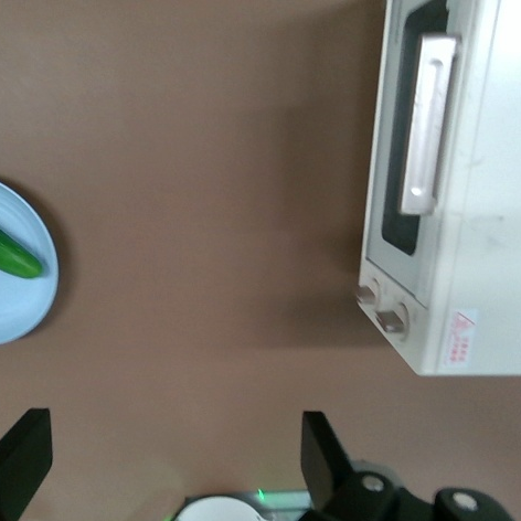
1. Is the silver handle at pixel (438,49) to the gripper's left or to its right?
right
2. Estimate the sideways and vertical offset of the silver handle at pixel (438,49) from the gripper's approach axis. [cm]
right 17.5 centimeters, then up 19.0 centimeters
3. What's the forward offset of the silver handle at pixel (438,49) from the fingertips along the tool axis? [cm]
17.9 centimeters
